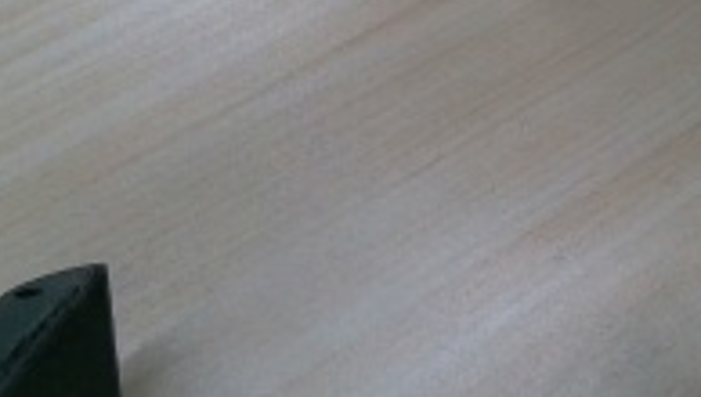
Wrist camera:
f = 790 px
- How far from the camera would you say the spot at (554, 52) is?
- The spot at (554, 52) appears at a camera distance of 5.8 inches.
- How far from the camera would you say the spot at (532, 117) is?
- The spot at (532, 117) appears at a camera distance of 5.5 inches.
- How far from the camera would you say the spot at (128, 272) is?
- The spot at (128, 272) appears at a camera distance of 4.8 inches.
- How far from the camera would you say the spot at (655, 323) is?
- The spot at (655, 323) appears at a camera distance of 4.5 inches.
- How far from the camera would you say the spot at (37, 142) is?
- The spot at (37, 142) appears at a camera distance of 5.3 inches.
